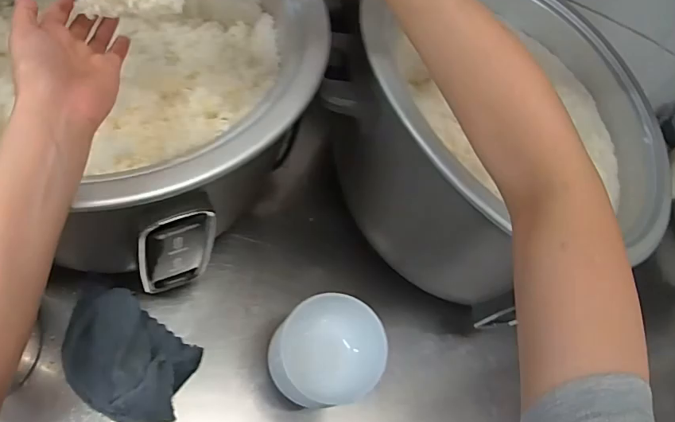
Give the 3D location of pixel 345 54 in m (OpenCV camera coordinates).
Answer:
(0.013, -0.155, 0.477)

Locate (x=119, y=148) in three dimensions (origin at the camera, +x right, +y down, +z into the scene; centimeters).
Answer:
(-16.0, -4.7, 33.5)

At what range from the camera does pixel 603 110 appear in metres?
0.609

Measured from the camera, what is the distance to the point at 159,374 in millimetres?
451

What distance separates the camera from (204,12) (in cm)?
52.9

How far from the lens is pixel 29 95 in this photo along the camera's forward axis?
22.7cm

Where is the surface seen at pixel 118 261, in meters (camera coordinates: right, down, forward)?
(-0.230, 0.054, 0.480)

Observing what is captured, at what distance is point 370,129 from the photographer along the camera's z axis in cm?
48.8

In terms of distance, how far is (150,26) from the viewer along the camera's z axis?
48.3cm

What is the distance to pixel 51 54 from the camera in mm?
244

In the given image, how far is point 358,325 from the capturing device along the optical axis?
471 millimetres

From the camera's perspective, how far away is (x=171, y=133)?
0.350 metres
